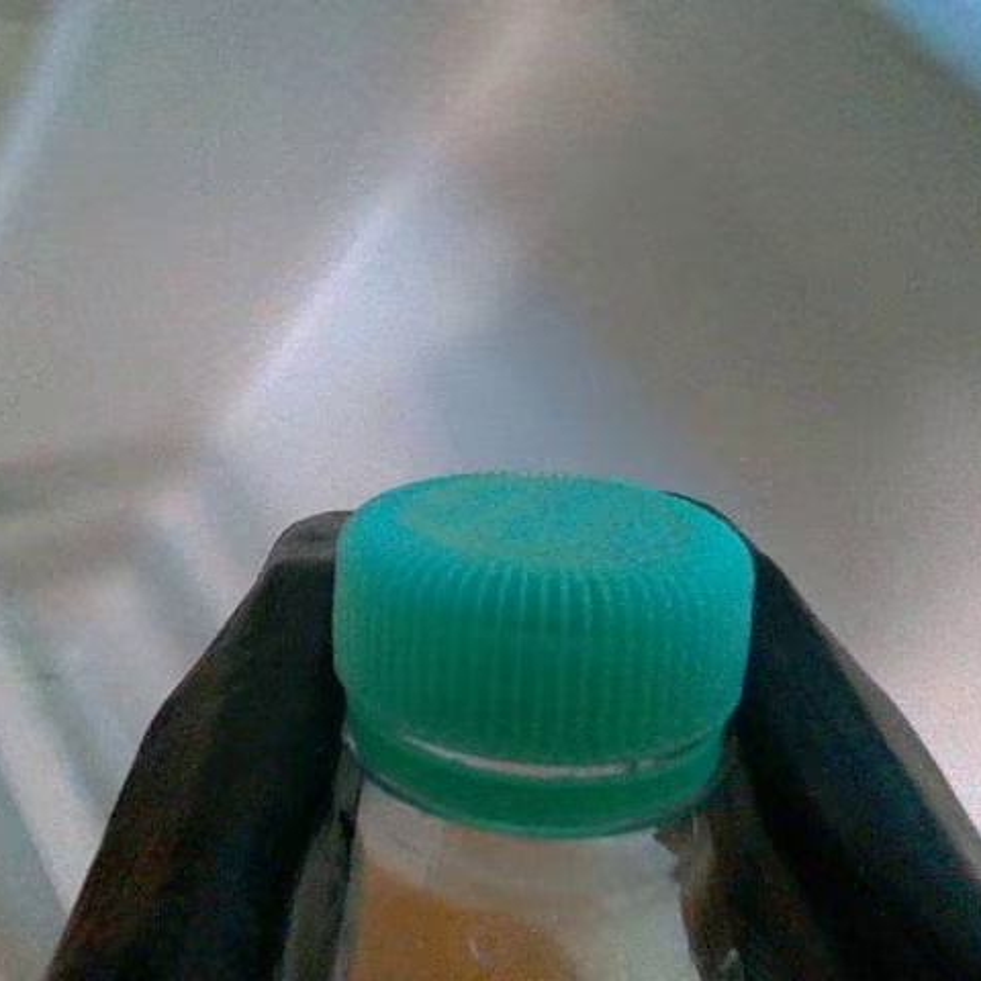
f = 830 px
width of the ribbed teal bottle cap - 3 centimeters.
